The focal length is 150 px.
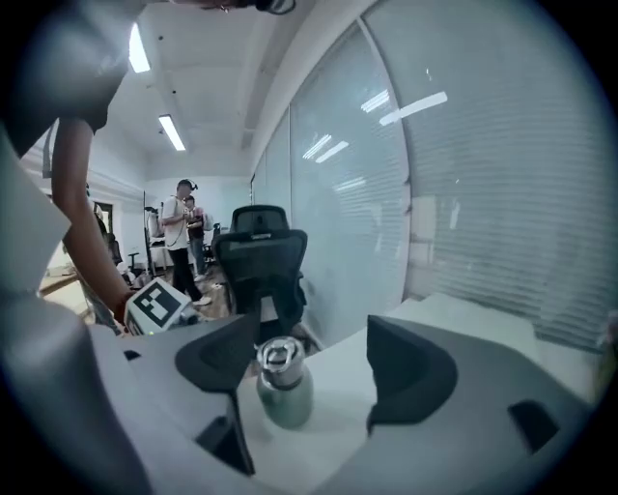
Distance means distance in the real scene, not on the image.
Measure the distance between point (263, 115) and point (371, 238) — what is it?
2.94m

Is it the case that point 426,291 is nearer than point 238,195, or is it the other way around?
point 426,291

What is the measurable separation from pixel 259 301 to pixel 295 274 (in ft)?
0.84

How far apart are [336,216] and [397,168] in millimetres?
400

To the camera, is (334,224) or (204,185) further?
(204,185)

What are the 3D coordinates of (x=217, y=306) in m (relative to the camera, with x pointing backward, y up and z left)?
(-1.682, -0.819, 1.228)

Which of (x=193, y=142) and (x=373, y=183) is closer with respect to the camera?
(x=373, y=183)

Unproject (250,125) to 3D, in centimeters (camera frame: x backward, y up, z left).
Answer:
(-255.8, 267.1, 130.6)

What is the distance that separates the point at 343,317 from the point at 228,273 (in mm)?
694

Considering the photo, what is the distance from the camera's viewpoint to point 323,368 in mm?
230

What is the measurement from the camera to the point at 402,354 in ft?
0.16

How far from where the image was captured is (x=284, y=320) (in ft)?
2.70

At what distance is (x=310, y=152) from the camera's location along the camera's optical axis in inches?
37.29

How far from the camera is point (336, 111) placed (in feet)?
2.14

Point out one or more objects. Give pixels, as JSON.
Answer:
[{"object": "cup", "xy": [283, 387]}, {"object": "person", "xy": [180, 242]}]

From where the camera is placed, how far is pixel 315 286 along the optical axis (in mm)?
1077

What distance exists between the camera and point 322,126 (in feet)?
2.58

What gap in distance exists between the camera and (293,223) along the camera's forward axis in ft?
4.36
